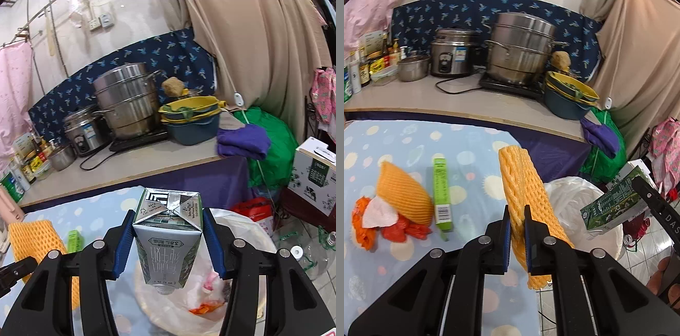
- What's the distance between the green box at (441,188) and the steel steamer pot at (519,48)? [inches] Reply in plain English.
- Estimated: 21.6 inches.
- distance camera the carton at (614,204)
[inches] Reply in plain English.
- That's 7.0 inches.
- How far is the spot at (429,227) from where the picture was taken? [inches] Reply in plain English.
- 10.0 inches, roughly.
